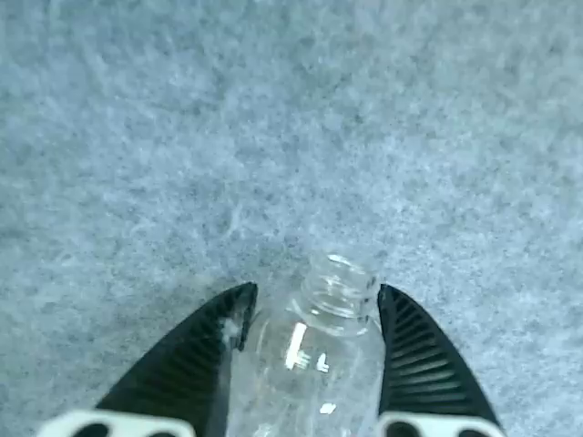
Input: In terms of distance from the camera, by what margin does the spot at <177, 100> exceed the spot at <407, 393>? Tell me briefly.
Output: About 2.6 cm further away.
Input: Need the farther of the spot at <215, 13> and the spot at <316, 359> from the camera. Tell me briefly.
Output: It would be the spot at <316, 359>.
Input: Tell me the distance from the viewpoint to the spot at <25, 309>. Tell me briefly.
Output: Roughly 12.9 cm.
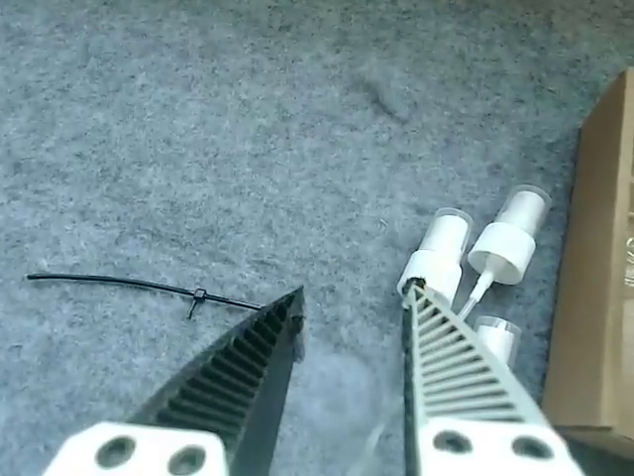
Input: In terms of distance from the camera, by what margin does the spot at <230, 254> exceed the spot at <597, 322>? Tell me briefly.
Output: About 4.7 cm further away.
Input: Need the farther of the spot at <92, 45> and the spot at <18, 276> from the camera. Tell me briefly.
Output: It would be the spot at <92, 45>.
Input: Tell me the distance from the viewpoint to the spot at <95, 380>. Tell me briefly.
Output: Roughly 18.0 cm.
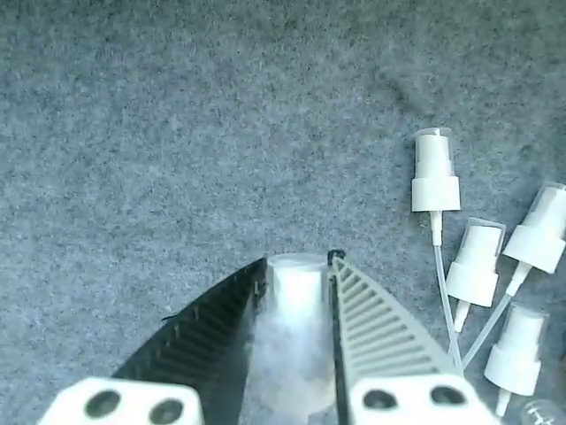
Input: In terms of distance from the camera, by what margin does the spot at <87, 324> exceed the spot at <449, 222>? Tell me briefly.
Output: About 3.6 cm further away.
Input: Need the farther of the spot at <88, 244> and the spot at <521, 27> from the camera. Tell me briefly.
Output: It would be the spot at <88, 244>.
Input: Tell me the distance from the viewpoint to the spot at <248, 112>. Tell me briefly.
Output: Roughly 21.9 cm.
